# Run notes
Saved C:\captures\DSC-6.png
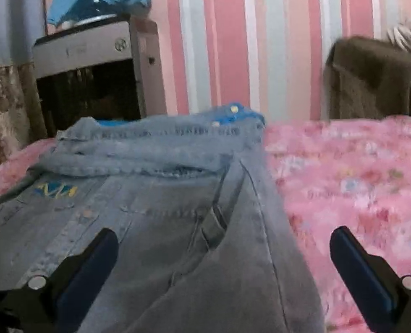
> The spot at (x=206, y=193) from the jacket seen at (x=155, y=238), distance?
9.4 cm
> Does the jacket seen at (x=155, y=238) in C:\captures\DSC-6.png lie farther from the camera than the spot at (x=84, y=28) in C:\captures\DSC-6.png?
Nope
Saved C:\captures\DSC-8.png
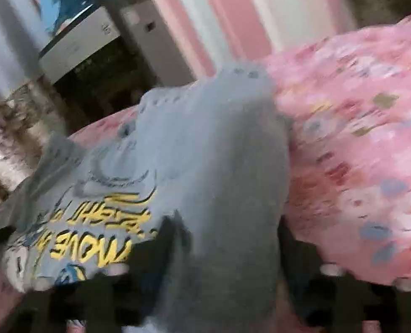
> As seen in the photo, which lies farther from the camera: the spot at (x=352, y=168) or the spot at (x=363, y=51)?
The spot at (x=363, y=51)
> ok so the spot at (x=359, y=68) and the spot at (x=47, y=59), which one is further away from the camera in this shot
The spot at (x=47, y=59)
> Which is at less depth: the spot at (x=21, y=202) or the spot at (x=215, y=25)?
The spot at (x=21, y=202)
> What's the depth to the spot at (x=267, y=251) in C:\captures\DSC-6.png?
15.1 cm
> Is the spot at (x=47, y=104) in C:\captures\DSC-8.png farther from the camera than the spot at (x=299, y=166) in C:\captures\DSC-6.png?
Yep
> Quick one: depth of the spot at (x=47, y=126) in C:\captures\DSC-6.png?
74.0 cm
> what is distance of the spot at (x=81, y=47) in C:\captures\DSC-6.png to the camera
61.4 cm
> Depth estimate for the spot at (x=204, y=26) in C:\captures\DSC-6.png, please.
86.1 cm
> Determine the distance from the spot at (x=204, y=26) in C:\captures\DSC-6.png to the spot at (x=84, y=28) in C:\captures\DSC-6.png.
45.3 cm
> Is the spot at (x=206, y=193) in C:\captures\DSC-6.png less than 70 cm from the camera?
Yep
